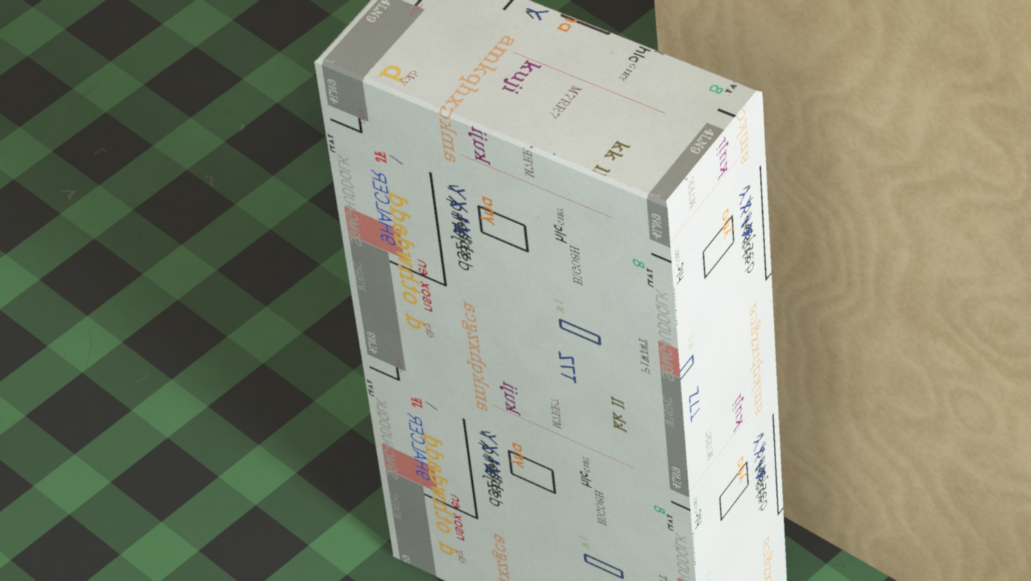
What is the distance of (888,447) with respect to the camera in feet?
3.103

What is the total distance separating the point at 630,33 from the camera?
1108mm

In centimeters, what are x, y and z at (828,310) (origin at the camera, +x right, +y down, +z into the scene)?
(6.9, 0.4, 92.7)

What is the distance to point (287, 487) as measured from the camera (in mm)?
1013

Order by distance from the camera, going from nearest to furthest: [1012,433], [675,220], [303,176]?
[675,220], [1012,433], [303,176]

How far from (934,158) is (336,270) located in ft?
0.771

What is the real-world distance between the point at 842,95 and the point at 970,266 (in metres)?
0.045

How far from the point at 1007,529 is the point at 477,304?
13.1 centimetres

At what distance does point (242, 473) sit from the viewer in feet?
3.337

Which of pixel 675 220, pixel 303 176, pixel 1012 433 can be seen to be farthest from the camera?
pixel 303 176

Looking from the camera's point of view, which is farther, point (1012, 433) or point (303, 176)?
point (303, 176)

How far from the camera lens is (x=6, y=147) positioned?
1098 millimetres

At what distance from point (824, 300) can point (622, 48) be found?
0.294 ft

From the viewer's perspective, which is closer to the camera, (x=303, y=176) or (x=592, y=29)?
(x=592, y=29)

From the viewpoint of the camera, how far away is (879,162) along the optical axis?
87.8cm

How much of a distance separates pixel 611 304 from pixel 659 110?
4.4cm

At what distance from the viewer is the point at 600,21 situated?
1112 mm

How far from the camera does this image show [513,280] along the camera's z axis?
0.887 meters

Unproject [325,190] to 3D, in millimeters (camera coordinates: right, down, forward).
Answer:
(-48, -25, 1078)

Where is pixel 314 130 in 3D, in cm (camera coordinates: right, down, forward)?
(-5.2, -4.1, 109.3)

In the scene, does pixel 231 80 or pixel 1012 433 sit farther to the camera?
pixel 231 80

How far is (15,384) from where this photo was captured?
3.419 ft

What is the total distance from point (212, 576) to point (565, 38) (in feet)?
0.627
